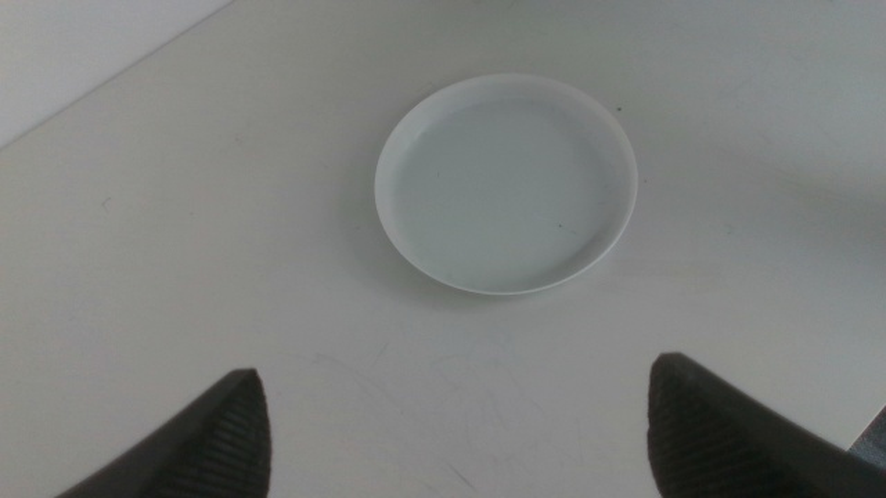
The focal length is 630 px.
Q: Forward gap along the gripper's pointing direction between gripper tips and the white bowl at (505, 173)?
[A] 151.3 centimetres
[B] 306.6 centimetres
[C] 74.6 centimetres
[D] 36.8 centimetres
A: [D] 36.8 centimetres
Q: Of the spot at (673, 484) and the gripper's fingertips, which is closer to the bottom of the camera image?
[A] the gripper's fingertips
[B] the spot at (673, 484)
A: [B] the spot at (673, 484)
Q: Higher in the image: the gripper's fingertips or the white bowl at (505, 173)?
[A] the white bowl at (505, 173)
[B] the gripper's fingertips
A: [A] the white bowl at (505, 173)
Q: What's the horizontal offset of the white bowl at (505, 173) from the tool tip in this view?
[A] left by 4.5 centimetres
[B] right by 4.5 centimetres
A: [B] right by 4.5 centimetres
